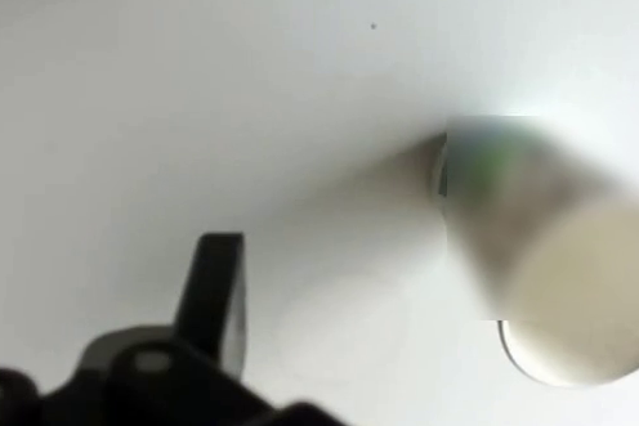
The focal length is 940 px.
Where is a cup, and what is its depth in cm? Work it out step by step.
Position in the image: (590, 258)
Opposite edges: (502, 338), (605, 169)
Size in pixels = sqrt((605 - 502)**2 + (338 - 169)**2) = 198 px
Actual size ~ 7.7 cm
Distance from the camera = focal length * actual size / size in pixels = 940 * 7.7 / 198 = 36.6 cm
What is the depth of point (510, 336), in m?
0.36
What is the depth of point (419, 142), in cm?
44.4
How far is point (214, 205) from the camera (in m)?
0.43
